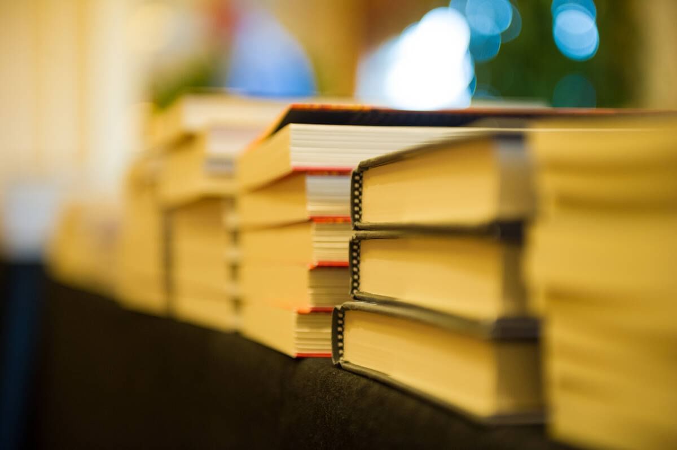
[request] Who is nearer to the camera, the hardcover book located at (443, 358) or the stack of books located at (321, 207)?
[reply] The hardcover book is in front.
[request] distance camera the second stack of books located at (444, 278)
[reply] Close to 0.691 meters.
